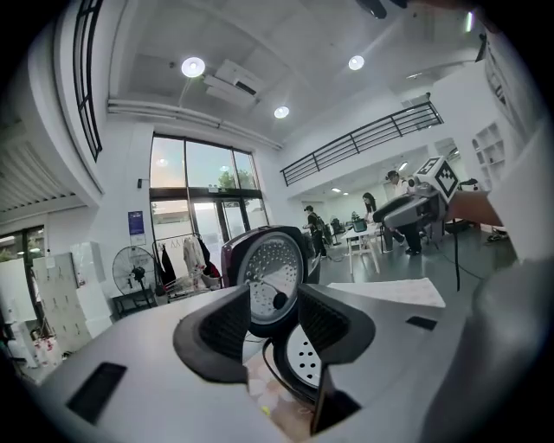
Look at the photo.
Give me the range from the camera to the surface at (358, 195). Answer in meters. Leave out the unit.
5.87
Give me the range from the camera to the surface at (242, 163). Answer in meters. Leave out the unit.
4.64
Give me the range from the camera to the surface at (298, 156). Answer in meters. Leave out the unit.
5.04
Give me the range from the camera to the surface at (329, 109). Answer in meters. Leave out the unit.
3.87
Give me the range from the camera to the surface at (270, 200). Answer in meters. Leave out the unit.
4.73
